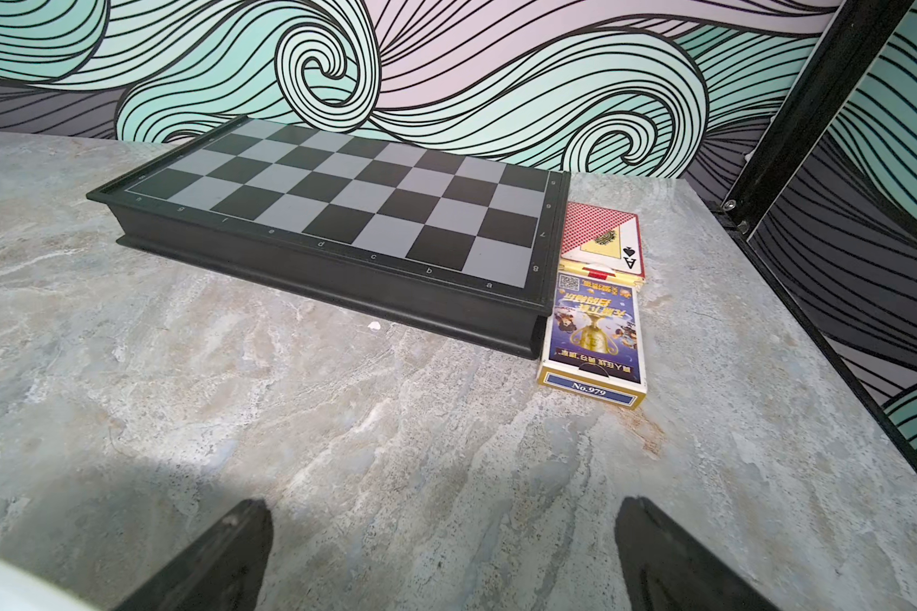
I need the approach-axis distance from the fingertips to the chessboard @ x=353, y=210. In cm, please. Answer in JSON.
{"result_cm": 21.9}
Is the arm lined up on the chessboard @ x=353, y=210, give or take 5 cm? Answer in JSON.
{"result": false}
